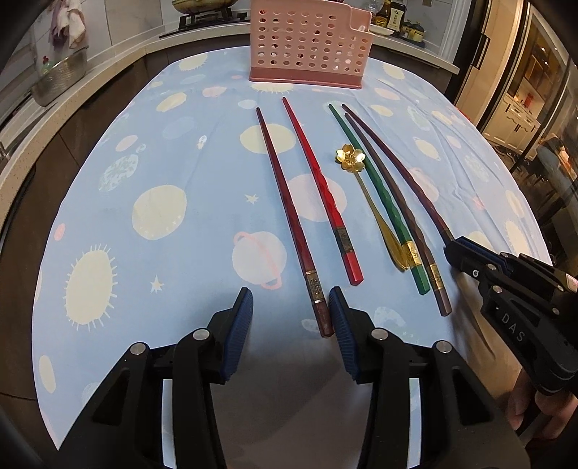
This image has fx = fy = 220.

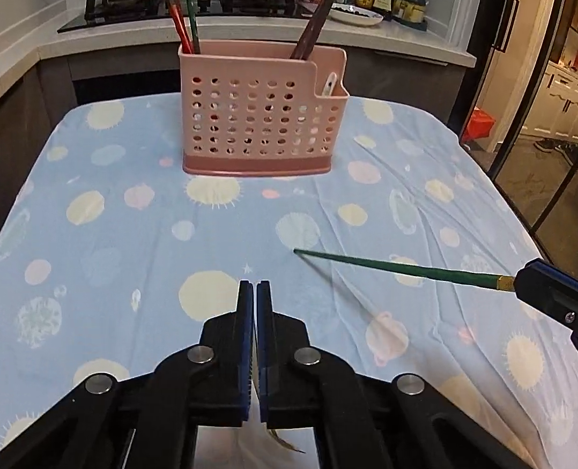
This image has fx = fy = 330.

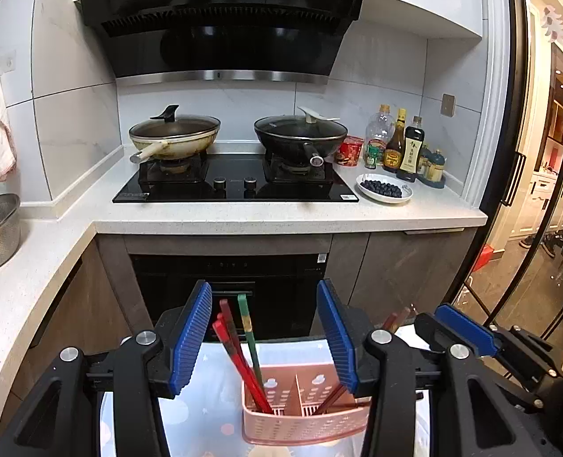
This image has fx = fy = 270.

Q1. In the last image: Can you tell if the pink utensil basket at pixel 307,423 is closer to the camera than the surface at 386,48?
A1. yes

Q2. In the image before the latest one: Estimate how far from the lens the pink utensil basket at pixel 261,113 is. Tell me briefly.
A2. The depth of the pink utensil basket at pixel 261,113 is 32.9 centimetres.

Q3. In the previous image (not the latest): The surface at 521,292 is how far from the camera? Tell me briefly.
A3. The distance from the camera to the surface at 521,292 is 14.0 centimetres.

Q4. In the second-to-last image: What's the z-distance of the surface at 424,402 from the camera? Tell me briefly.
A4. Looking through the camera, the surface at 424,402 is about 6.1 centimetres away.

